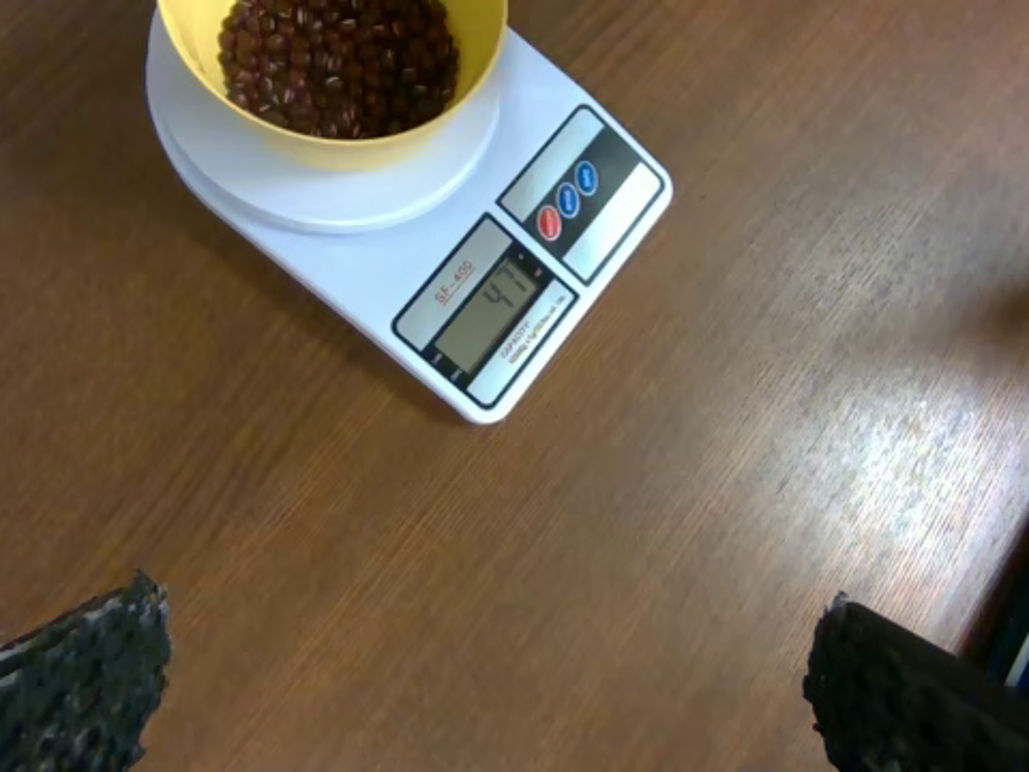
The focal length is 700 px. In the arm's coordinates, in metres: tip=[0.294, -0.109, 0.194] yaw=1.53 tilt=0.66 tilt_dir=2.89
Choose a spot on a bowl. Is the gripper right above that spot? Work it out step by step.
Bowl: at (324, 153)
Going straight down, the gripper lands at: (418, 554)
Gap right in the picture ≈ -0.041 m
Gap up in the picture ≈ 0.140 m
Picture right, in the arm's axes = (cos(yaw), sin(yaw)) = (cos(1.53), sin(1.53)) = (0.041, 0.999)
Picture up, in the arm's axes = (-sin(yaw), cos(yaw)) = (-0.999, 0.041)
Move = gap right · picture right + gap up · picture up = -0.041 · (0.041, 0.999) + 0.140 · (-0.999, 0.041) = (-0.142, -0.035) m
Target = tip + move = (0.294, -0.109) + (-0.142, -0.035) = (0.152, -0.144) m
Length of the move = √((-0.142)² + (-0.035)²) = 0.146 m
Lined up (within 0.02 m)? 0.146 ≥ 0.02, so no
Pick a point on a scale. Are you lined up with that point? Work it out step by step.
Scale: at (464, 247)
Going straight down, the gripper lands at: (418, 554)
Gap right in the picture ≈ 0.014 m
Gap up in the picture ≈ 0.130 m
Picture right, in the arm's axes = (cos(yaw), sin(yaw)) = (cos(1.53), sin(1.53)) = (0.041, 0.999)
Picture up, in the arm's axes = (-sin(yaw), cos(yaw)) = (-0.999, 0.041)
Move = gap right · picture right + gap up · picture up = 0.014 · (0.041, 0.999) + 0.130 · (-0.999, 0.041) = (-0.129, 0.019) m
Target = tip + move = (0.294, -0.109) + (-0.129, 0.019) = (0.165, -0.090) m
Length of the move = √((-0.129)² + 0.019²) = 0.130 m
Lined up (within 0.02 m)? 0.130 ≥ 0.02, so no
